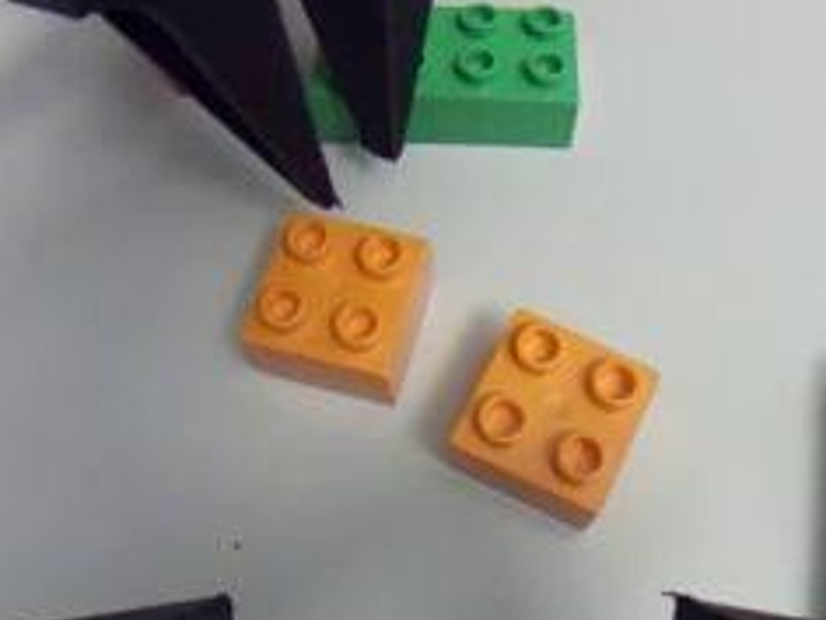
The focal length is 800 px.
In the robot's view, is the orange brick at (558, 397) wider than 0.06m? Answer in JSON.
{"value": false}
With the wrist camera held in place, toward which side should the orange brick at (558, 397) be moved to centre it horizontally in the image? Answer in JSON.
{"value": "left"}
